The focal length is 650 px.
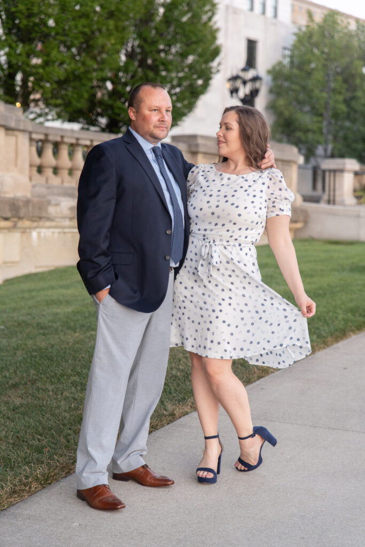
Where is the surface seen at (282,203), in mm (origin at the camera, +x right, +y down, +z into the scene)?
(534, -371, 3475)

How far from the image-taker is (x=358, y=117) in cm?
4359

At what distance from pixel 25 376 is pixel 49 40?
53.0 feet

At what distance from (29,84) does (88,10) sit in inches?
130

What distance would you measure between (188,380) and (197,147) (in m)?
9.37

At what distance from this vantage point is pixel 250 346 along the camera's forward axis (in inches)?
136

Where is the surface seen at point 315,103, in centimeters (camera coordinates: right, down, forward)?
(887, -1140, 4375)

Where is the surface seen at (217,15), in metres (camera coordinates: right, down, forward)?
(2.33, -17.06, 43.16)

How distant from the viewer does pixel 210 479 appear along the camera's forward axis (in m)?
3.40

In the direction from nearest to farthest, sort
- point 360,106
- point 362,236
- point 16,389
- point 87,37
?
point 16,389 → point 362,236 → point 87,37 → point 360,106

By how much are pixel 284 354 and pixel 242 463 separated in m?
0.64

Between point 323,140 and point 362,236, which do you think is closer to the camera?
point 362,236

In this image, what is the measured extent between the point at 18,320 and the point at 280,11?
47388mm

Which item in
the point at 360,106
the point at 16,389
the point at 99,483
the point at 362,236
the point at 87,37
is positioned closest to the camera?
the point at 99,483

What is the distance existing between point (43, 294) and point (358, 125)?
3835cm

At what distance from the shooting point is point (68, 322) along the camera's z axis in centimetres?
719

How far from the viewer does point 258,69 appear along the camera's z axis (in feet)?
154

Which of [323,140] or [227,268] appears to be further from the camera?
[323,140]

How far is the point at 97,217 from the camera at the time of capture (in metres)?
3.08

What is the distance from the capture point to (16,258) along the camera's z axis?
35.3 ft

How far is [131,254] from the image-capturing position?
320cm

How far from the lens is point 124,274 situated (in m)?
3.20

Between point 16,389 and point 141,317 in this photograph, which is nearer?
point 141,317
